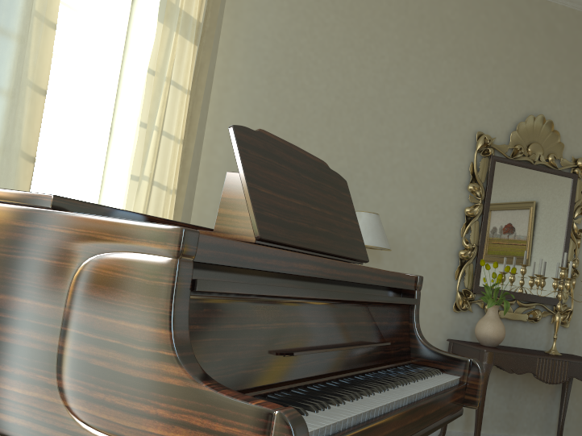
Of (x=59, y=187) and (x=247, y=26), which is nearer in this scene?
(x=59, y=187)

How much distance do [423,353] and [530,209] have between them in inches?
135

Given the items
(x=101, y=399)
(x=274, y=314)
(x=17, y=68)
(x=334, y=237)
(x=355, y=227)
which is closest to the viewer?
(x=101, y=399)

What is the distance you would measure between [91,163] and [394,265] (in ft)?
7.35

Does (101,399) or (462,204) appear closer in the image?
(101,399)

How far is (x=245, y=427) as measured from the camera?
1045 millimetres

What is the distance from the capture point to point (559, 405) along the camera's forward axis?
18.5 feet

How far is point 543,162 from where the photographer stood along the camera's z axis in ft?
18.2

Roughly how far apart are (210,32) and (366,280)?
9.05 feet

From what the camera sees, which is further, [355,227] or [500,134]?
[500,134]

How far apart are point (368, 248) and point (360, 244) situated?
2.81m

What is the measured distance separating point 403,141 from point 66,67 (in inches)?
95.1

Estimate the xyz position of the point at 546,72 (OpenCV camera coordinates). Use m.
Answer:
(2.00, -1.15, 5.63)

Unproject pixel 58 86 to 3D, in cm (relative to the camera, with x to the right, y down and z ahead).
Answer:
(-128, -72, 393)

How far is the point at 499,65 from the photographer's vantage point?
548 centimetres

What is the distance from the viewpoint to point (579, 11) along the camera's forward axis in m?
5.74

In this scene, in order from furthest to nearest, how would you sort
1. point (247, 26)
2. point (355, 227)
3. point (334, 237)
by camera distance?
point (247, 26), point (355, 227), point (334, 237)

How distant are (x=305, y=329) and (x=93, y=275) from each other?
595 millimetres

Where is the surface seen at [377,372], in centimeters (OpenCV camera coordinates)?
(25, 44, 202)

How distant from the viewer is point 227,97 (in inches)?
187

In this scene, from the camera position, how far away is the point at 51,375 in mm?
1213

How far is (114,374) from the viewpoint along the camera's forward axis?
1154mm

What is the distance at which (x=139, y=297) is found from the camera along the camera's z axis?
1.15 m
